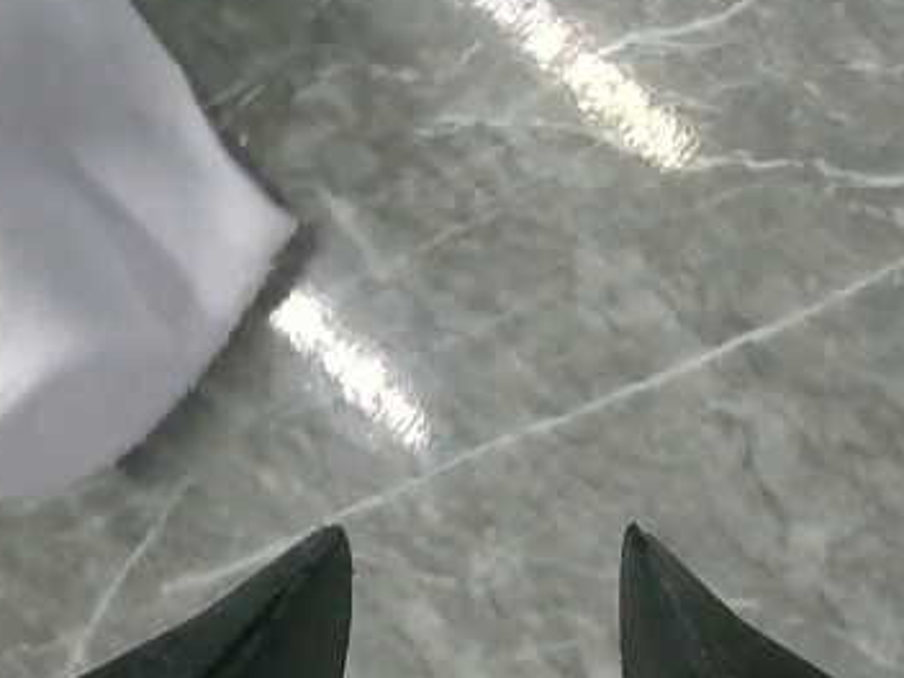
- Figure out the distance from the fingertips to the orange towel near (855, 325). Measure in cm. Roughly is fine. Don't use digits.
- Not in view.
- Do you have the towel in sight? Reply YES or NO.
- YES.
